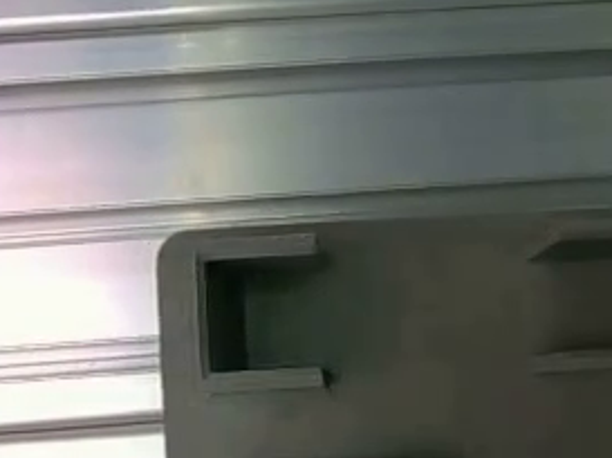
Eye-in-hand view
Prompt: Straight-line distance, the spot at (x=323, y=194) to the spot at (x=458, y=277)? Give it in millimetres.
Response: about 47 millimetres

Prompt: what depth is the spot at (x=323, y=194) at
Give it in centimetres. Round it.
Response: about 27 centimetres

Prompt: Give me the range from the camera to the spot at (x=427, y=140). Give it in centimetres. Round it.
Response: about 27 centimetres

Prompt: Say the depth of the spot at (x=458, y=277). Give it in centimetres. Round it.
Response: about 26 centimetres

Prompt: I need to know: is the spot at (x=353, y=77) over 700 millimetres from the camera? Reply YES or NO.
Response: NO

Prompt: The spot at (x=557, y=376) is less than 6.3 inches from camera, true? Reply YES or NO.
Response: NO

